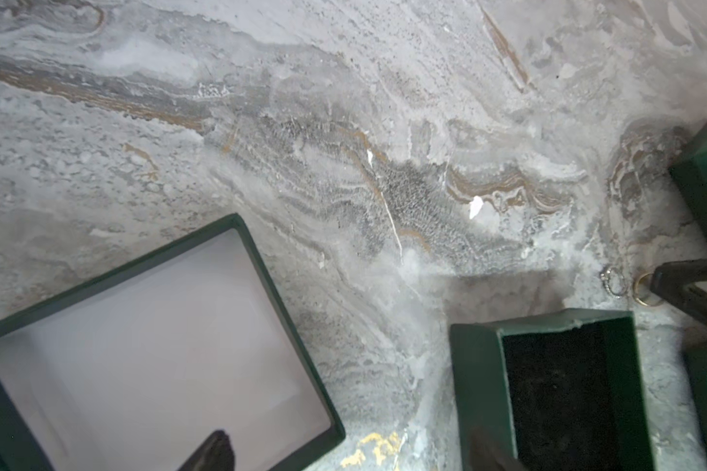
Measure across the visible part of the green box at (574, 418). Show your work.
True size ≈ 8.1 cm
Endpoints: (460, 434), (644, 409)
Size in the image = √((644 - 460)² + (434 - 409)²) = 186 px
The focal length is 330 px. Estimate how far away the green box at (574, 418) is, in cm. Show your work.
Depth = focal length · true size / size in the image = 330 · 8.1 / 186 = 14.4 cm
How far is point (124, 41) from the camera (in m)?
0.127
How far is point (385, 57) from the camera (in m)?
0.163
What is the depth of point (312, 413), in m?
0.132
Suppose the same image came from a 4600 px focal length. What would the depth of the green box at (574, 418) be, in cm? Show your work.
Depth = focal length · true size / size in the image = 4600 · 8.1 / 186 = 200.3 cm
